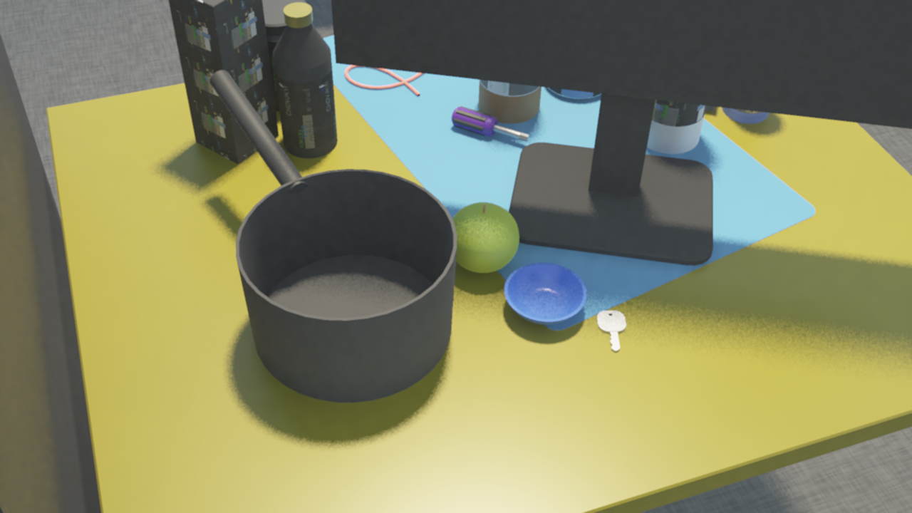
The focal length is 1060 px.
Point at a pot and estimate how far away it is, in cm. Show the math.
Position in the image: (343, 272)
Opposite edges: (236, 244), (448, 212)
Span in pixels = sqrt((448 - 236)^2 + (244 - 212)^2) = 214 px
Actual span ≈ 19.8 cm
Depth = focal length * actual span / span in pixels = 1060 * 19.8 / 214 = 98.1 cm
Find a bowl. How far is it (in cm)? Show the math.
Position in the image: (545, 293)
Opposite edges: (504, 293), (586, 293)
Span in pixels = 586 - 504 = 82 px
Actual span ≈ 8.1 cm
Depth = focal length * actual span / span in pixels = 1060 * 8.1 / 82 = 104.7 cm
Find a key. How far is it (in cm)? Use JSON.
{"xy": [612, 325], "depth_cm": 104.2}
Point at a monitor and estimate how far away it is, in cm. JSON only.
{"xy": [633, 72], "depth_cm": 105.0}
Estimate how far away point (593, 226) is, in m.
1.13
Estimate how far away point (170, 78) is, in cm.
259.8
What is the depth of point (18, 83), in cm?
257.4
